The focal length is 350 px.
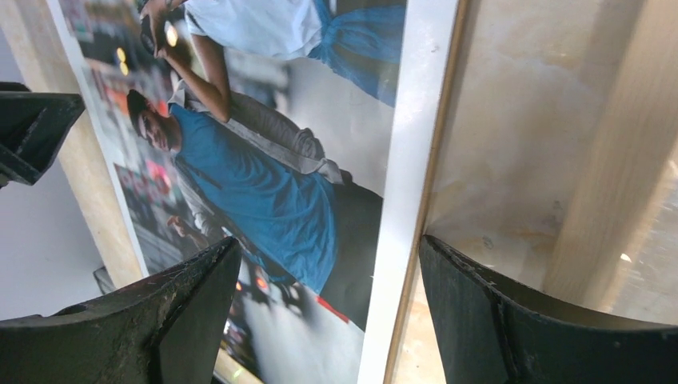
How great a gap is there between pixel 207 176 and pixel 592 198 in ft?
0.714

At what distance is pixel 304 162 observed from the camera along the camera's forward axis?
0.176 meters

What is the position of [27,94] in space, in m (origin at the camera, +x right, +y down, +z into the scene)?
(-0.229, -0.074, 0.250)

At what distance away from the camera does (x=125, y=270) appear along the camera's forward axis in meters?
0.455

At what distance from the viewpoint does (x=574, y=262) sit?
12.1 cm

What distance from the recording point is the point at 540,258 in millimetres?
127

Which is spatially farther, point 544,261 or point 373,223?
point 373,223

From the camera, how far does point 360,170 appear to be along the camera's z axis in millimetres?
156

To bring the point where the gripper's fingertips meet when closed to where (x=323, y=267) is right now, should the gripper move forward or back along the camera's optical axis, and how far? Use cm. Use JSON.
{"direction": "forward", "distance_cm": 5.5}

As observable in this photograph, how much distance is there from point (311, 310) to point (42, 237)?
18.49 inches

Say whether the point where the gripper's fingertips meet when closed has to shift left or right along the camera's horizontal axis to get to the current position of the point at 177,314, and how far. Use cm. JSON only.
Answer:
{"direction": "left", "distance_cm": 3.8}

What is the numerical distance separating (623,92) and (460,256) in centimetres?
6.6

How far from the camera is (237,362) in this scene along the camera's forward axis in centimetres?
34.6

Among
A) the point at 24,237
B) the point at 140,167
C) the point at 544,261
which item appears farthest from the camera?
the point at 24,237

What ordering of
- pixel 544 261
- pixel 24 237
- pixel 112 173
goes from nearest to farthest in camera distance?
pixel 544 261 < pixel 112 173 < pixel 24 237

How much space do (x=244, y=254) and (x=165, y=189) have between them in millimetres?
95

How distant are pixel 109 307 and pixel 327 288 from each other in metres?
0.146

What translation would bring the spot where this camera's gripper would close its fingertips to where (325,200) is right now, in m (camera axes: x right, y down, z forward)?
(-0.003, -0.017, 0.029)

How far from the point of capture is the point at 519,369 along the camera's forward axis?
70mm

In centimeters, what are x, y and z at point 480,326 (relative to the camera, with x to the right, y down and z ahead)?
(3.6, 3.4, 8.8)

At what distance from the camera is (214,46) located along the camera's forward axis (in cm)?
18.0

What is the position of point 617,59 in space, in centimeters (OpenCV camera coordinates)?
(7.6, -3.7, 9.3)

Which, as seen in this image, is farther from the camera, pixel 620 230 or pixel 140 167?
pixel 140 167

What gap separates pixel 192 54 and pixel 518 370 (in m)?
0.207

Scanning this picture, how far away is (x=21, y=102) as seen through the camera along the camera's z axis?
9.71 inches

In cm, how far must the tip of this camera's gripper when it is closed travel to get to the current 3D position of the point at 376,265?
3.7

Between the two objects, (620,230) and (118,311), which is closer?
(118,311)
